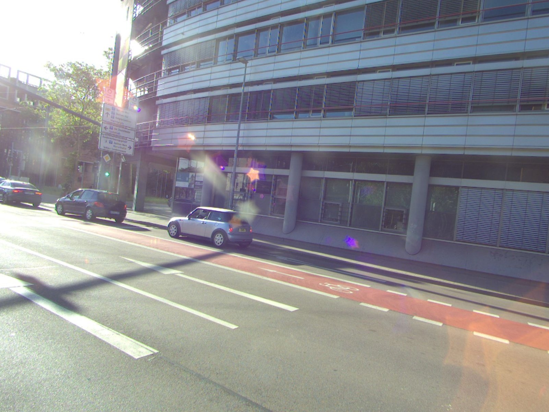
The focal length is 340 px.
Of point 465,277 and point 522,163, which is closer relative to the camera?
point 465,277

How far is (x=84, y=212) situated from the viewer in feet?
54.9

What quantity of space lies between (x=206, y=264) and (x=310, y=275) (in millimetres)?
2807

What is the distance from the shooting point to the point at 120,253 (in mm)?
8805

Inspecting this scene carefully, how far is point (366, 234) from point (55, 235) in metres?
11.8

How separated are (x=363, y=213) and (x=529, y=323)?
9.15 m

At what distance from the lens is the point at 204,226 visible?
12.9 m

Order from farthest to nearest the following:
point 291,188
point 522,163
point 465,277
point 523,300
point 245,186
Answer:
1. point 245,186
2. point 291,188
3. point 522,163
4. point 465,277
5. point 523,300

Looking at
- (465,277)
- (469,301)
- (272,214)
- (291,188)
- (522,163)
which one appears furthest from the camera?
(272,214)

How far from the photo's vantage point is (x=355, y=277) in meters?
9.85

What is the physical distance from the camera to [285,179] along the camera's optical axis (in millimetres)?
18302

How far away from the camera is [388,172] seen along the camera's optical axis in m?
15.1

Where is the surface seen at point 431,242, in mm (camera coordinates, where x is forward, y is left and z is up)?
(13692, -6488, -1451)

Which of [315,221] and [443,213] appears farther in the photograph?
[315,221]

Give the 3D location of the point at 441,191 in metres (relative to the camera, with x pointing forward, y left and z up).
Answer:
(14.06, -7.04, 0.59)

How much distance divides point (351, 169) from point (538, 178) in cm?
725

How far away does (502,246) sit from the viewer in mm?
12646

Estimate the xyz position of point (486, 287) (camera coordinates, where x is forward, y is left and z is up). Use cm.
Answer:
(1026, -659, -245)

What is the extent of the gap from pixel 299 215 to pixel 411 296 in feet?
31.9

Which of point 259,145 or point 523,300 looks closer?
point 523,300

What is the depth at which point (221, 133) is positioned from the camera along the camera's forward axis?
19.0m

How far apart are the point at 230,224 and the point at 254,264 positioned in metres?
2.96

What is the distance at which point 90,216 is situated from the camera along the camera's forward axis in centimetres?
1649
